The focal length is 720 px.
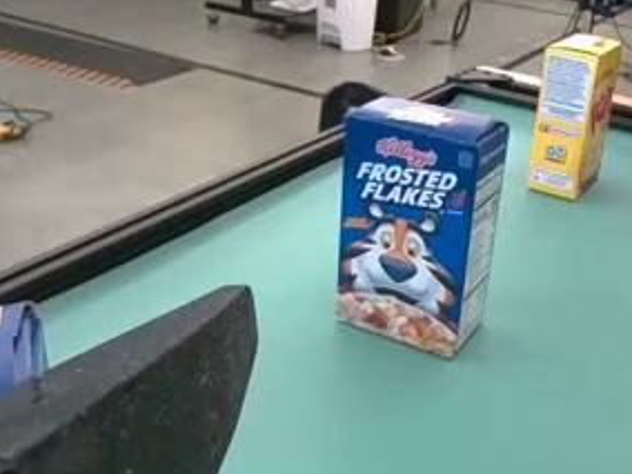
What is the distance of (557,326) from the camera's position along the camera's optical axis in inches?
16.14

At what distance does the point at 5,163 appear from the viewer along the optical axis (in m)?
2.966

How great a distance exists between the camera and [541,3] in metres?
5.920

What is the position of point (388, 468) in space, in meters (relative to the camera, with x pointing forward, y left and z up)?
(0.320, -0.033, -0.101)

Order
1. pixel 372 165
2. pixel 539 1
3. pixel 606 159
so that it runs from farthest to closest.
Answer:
pixel 539 1
pixel 606 159
pixel 372 165

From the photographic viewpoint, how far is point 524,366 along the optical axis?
0.378 m

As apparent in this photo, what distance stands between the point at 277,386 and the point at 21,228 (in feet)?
7.602

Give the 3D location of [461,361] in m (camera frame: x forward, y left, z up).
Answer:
(0.382, -0.078, -0.067)

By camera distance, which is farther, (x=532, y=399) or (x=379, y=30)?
(x=379, y=30)

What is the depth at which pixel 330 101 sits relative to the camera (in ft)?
2.395

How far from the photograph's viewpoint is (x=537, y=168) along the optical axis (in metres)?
0.568

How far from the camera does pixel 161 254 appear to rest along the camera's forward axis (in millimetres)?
479

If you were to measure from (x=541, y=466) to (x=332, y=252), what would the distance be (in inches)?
8.31

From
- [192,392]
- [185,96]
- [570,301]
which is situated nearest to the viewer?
[192,392]

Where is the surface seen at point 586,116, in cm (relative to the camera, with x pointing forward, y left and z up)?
(52.9, -20.9, 9.3)

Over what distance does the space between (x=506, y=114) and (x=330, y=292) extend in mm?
417

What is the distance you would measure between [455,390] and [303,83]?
12.554 ft

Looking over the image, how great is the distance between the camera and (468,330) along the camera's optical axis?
0.389 metres

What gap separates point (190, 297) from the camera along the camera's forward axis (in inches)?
17.21

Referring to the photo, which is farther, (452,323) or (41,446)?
(452,323)

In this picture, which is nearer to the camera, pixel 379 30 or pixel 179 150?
pixel 179 150

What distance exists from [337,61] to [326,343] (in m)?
4.273
